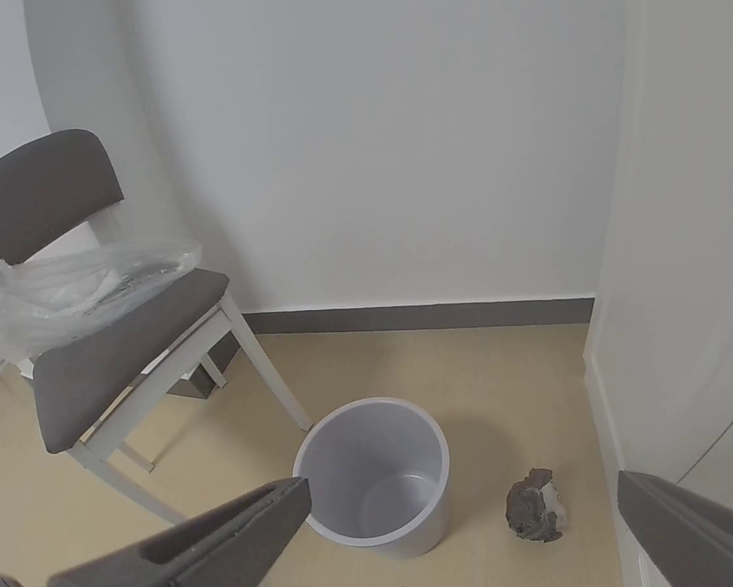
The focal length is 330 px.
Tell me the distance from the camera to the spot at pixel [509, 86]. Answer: Around 54.4 centimetres
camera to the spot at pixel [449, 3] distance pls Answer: Around 49.1 centimetres
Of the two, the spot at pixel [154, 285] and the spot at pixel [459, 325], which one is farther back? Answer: The spot at pixel [459, 325]
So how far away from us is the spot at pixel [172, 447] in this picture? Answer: Around 86.4 centimetres
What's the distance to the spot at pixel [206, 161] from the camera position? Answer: Around 83.0 centimetres
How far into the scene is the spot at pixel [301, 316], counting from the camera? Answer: Around 107.5 centimetres
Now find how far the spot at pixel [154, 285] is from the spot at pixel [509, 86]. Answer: Around 73.2 centimetres
